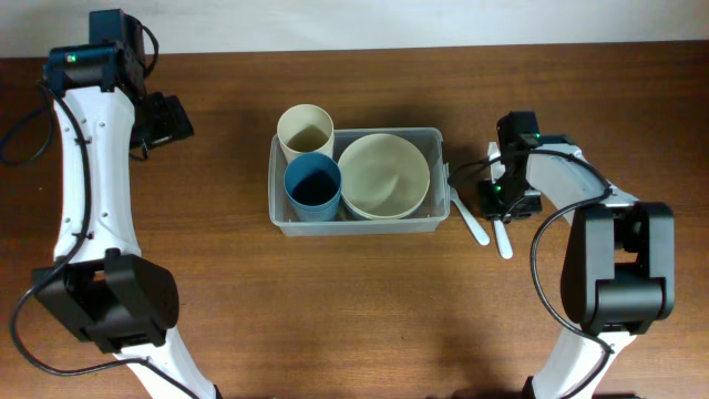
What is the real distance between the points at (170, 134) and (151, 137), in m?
0.025
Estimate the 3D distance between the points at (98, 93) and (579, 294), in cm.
52.9
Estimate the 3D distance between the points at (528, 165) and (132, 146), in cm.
54.1
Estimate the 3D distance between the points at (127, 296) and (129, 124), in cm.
18.5
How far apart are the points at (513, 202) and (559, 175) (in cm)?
21.1
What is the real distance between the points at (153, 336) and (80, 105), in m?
0.243
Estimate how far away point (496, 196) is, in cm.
85.2
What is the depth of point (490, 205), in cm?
86.5
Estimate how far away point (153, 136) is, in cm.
69.6
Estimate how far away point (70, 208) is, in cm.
47.2
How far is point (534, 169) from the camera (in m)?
0.679
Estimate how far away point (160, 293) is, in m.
0.504
